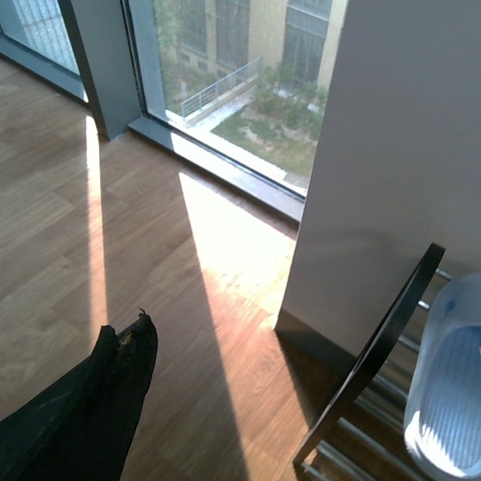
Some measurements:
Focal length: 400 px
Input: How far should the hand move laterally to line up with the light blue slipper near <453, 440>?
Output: 14 centimeters right.
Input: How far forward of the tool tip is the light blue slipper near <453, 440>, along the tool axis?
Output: About 14 centimeters.
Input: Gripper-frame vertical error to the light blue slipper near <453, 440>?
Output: 25 centimeters down.
